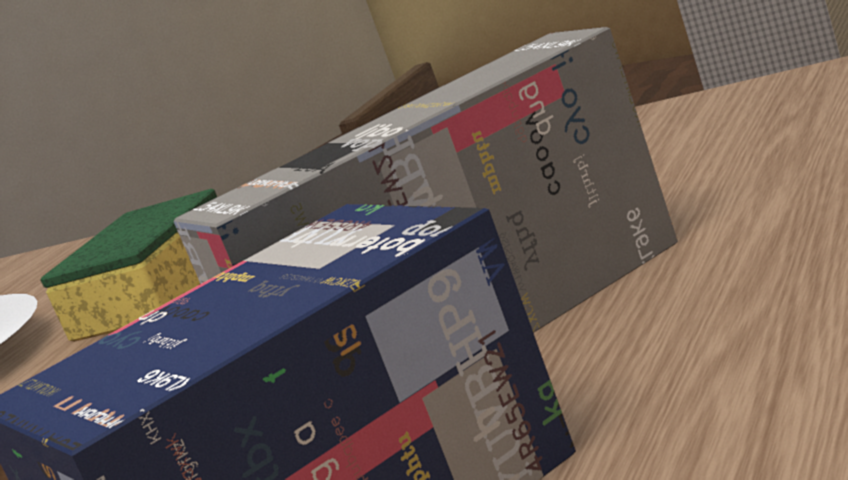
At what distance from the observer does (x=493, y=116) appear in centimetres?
46.3

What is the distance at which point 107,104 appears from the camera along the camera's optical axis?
163.33 inches

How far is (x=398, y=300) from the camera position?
13.65 inches

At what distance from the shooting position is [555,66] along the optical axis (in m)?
0.476

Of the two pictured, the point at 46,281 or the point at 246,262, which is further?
the point at 46,281

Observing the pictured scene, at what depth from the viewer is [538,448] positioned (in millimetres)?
376

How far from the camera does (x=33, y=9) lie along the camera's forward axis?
13.095 feet

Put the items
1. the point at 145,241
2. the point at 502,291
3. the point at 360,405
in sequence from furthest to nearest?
the point at 145,241 > the point at 502,291 > the point at 360,405

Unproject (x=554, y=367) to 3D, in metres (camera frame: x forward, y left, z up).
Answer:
(0.445, -0.043, -0.042)

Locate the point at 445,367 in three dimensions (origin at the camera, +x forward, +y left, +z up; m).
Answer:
(0.356, -0.006, -0.034)

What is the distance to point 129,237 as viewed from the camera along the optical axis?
2.254 feet

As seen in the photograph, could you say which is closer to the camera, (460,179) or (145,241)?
(460,179)

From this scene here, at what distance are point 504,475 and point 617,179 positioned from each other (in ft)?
0.524

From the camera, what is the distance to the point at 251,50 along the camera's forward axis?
451.9cm

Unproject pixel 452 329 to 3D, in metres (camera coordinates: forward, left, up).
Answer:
(0.357, -0.008, -0.024)

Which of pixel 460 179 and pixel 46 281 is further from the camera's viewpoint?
pixel 46 281

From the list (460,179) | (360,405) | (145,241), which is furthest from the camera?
(145,241)

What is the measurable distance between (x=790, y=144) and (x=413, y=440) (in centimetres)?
29.0

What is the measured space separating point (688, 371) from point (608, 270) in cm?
9.2

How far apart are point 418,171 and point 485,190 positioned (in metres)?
0.028

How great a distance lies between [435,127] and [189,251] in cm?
9.1

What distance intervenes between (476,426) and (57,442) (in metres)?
0.112

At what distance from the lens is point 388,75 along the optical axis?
4.928 m
